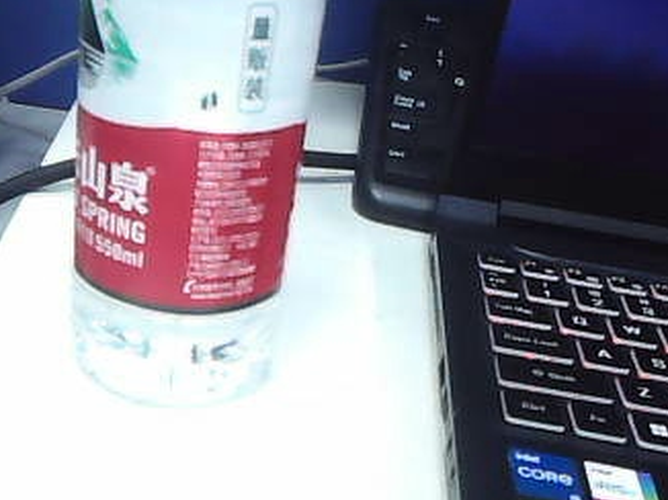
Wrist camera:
the spot at pixel x=490, y=156 distance from lens = 37 cm.
the spot at pixel x=505, y=29 distance from lens = 35 cm.
the spot at pixel x=76, y=492 distance from lens = 23 cm.
the spot at pixel x=7, y=107 distance from lens = 56 cm.
the spot at pixel x=201, y=119 distance from lens = 23 cm.
